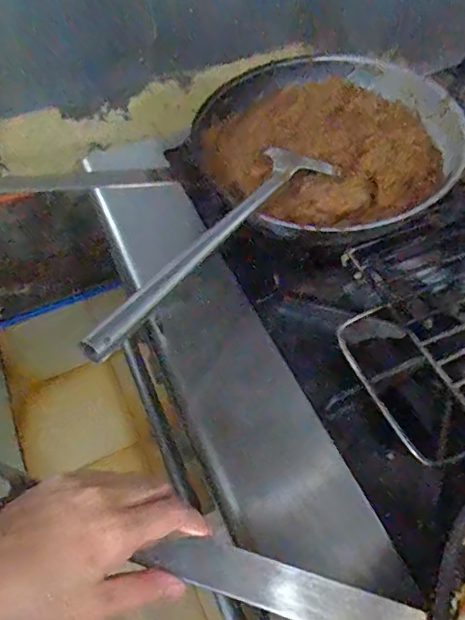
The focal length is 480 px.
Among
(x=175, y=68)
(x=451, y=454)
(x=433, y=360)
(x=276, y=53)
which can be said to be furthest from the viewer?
(x=276, y=53)

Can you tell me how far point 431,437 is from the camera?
1.336 feet

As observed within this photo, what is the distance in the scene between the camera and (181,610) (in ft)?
3.428

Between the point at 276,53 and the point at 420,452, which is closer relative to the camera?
the point at 420,452

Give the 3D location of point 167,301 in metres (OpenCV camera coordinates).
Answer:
(-0.062, -0.009, 0.453)

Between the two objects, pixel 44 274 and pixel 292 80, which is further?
pixel 292 80

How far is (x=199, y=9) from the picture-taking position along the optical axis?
463mm

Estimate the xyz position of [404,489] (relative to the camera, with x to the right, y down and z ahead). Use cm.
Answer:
(14.4, 14.9, 39.7)

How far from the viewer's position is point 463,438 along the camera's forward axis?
1.311ft

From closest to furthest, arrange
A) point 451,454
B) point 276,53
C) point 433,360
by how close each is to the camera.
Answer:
point 451,454
point 433,360
point 276,53

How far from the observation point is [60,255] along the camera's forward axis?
1.558 ft

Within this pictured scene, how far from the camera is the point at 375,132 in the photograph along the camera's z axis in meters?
0.567

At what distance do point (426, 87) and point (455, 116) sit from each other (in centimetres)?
7.0

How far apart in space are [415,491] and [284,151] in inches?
14.65

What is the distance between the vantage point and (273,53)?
0.622 meters

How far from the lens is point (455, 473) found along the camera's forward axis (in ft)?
1.275

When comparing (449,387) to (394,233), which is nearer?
(449,387)

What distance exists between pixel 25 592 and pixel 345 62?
65.3cm

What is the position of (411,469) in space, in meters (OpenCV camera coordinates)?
(0.151, 0.134, 0.401)

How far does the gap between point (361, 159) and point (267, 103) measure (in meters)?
0.149

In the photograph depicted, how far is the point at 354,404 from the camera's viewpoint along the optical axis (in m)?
0.440

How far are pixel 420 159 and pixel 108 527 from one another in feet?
1.674

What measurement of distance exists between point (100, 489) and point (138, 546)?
34mm
